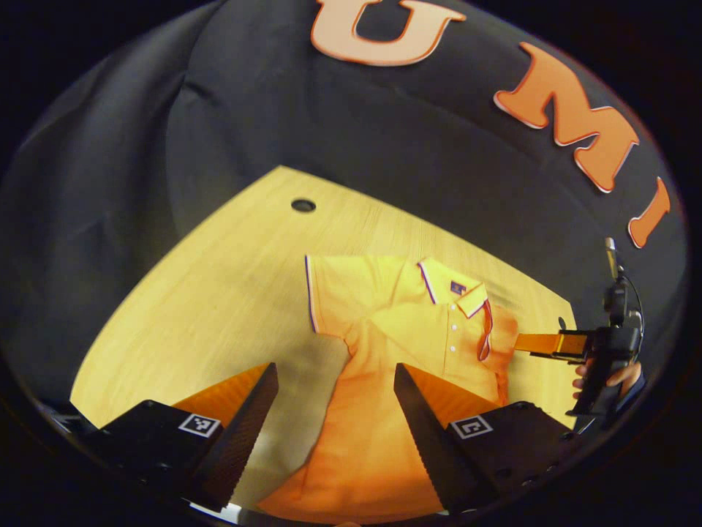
The estimated depth of the table at column 219, row 293 from the camera is 30 centimetres.
The estimated depth of pixel column 319, row 140 from the camera is 50 centimetres.
The estimated depth of pixel column 210, row 247 from the camera is 34 centimetres.
The estimated depth of pixel column 233, row 389 from the camera is 10 centimetres.
The estimated depth of pixel column 322, row 369 from the camera is 27 centimetres.
The estimated depth of pixel column 301, row 364 from the camera is 26 centimetres.
